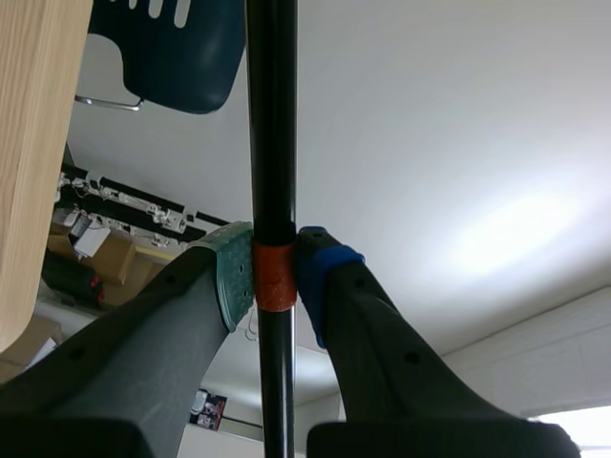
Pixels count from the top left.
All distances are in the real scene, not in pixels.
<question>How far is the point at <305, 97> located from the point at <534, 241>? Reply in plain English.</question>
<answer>roughly 1.16 m</answer>
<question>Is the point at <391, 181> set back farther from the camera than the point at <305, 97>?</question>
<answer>yes</answer>
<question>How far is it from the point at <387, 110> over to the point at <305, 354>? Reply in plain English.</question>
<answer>Straight line: 1.93 m.</answer>
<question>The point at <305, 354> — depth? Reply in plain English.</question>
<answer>Approximately 2.62 m.</answer>
